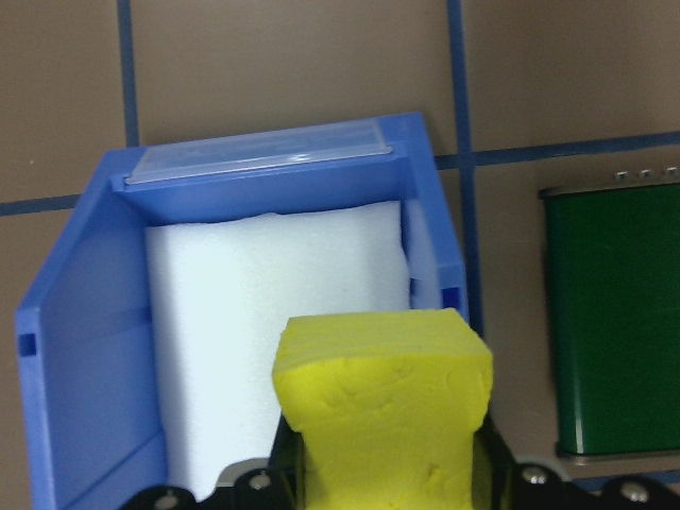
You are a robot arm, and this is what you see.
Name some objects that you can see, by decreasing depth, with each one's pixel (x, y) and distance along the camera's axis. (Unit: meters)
- white foam pad: [224, 295]; 0.321 m
- green metal tin: [613, 260]; 0.274 m
- blue plastic bin: [96, 439]; 0.243 m

